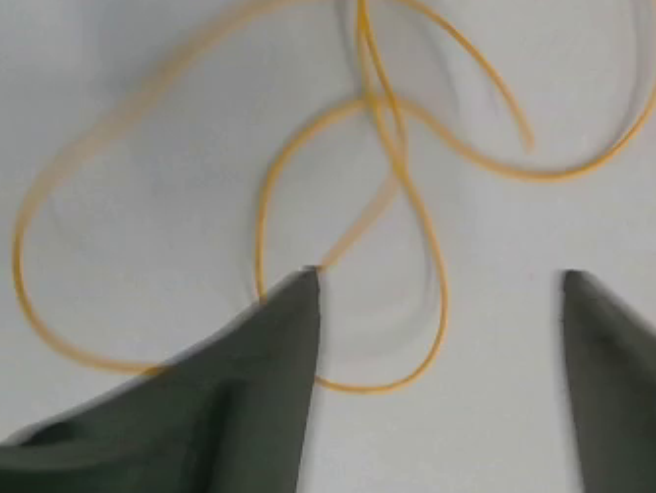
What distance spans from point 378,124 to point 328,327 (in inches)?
2.80

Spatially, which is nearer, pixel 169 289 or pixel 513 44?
pixel 513 44

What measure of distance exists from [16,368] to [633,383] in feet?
0.737

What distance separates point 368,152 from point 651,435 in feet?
0.591

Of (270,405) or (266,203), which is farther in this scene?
(266,203)

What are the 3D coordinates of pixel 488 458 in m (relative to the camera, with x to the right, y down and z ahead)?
(0.059, 0.078, 0.285)

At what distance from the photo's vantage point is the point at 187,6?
23.1cm

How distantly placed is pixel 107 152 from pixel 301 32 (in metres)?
0.070

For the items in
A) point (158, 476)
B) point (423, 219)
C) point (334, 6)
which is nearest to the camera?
point (158, 476)

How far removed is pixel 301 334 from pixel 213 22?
0.451 feet

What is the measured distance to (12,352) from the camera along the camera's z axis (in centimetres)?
26.3

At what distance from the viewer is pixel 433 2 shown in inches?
9.14

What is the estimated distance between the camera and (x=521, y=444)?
11.16 inches

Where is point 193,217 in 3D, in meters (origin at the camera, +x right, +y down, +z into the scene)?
(-0.042, -0.010, 0.251)

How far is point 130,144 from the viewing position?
243 mm

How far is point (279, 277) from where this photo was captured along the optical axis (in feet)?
0.849

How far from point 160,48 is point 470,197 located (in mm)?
108

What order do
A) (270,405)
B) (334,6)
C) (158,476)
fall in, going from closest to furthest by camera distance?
(158,476), (270,405), (334,6)

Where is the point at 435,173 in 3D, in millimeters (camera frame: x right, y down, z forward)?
(35, -24, 250)

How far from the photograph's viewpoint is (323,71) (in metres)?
0.238

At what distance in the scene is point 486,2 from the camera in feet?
0.764

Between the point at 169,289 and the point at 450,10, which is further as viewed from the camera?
the point at 169,289

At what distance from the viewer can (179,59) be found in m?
0.236
